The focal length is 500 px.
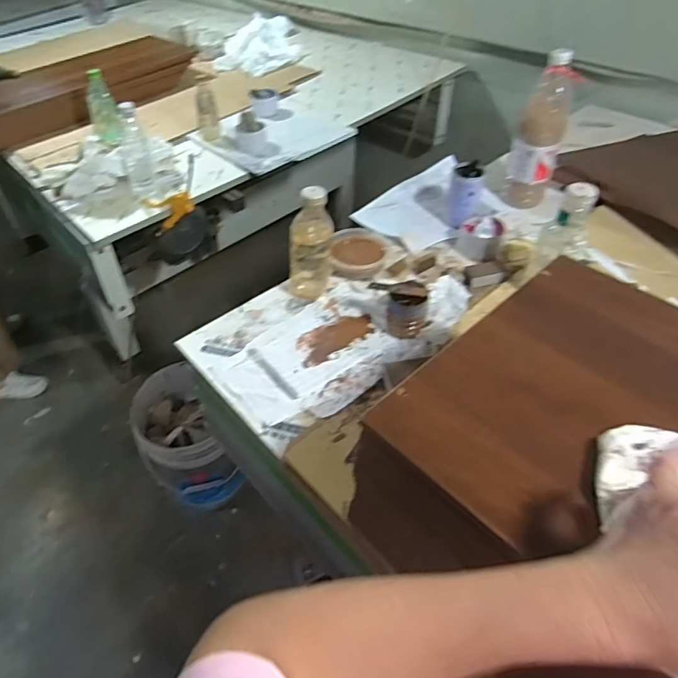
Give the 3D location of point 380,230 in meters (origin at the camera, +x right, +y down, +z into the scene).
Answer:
(0.081, -0.238, 1.096)

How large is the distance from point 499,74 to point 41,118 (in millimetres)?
1434

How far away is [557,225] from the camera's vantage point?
0.844 metres

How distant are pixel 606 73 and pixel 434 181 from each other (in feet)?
2.150

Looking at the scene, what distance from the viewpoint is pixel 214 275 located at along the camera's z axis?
2.083 m

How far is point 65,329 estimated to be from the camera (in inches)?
87.19

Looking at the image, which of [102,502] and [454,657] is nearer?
[454,657]

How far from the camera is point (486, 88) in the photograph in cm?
167.9

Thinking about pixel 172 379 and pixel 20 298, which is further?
pixel 20 298

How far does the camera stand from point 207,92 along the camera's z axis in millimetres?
1262

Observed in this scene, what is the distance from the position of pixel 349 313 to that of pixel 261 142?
2.144 feet

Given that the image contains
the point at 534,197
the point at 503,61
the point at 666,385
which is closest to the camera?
the point at 666,385

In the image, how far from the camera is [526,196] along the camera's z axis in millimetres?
1153

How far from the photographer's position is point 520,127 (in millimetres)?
1072

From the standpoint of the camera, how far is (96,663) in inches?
50.76

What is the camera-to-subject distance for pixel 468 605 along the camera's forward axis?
314 millimetres

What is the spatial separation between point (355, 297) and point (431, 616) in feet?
2.194

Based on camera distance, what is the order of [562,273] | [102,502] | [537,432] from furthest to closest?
[102,502] → [562,273] → [537,432]

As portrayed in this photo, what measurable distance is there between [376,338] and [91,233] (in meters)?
0.676

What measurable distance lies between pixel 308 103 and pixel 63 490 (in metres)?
1.425

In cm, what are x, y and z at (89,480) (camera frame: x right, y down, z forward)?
(-76.6, 42.8, 146.4)

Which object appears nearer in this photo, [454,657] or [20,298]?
[454,657]

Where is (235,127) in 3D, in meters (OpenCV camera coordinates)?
(-0.284, -0.572, 1.291)
